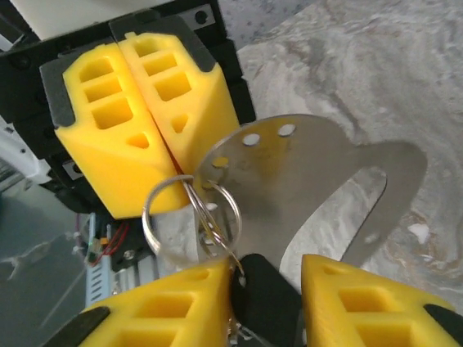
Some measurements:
how much do we translate the arm in the plane perpendicular to the gripper's axis to target the keys at 262,302
-> 1mm to the left, then 1mm down
What depth does the camera see the keys at 262,302 at?
A. 205mm
B. 132mm
C. 85mm
-> C. 85mm
